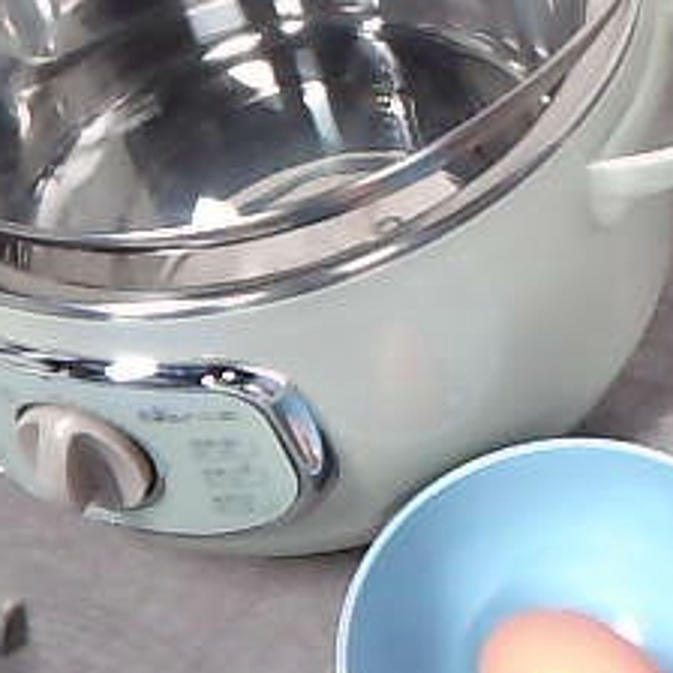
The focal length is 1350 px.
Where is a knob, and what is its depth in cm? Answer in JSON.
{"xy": [88, 464], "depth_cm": 35.5}
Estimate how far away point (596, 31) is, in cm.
34.5
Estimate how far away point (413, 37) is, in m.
0.48
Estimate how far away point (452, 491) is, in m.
0.37
